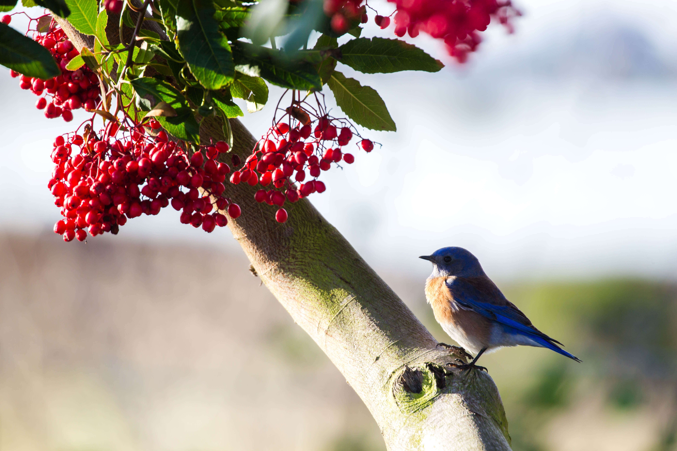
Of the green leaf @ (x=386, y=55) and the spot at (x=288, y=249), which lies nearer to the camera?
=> The green leaf @ (x=386, y=55)
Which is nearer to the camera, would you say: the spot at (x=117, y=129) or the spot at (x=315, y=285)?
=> The spot at (x=117, y=129)
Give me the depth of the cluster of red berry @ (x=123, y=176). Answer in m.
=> 0.441 metres
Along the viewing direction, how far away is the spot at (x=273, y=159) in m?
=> 0.478 metres
